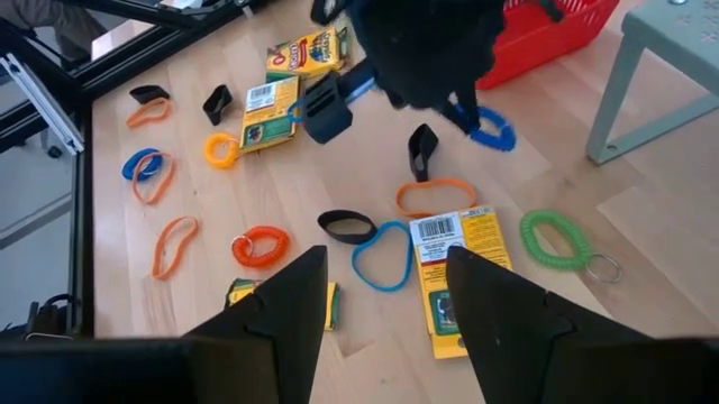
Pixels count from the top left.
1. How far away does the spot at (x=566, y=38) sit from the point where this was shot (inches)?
13.7
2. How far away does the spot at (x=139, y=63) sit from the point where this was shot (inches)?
22.7
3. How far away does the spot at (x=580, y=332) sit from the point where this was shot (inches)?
2.4
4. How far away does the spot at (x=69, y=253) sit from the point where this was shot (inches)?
17.2
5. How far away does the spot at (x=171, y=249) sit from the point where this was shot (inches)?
15.5
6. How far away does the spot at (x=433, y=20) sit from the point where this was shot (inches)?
6.6
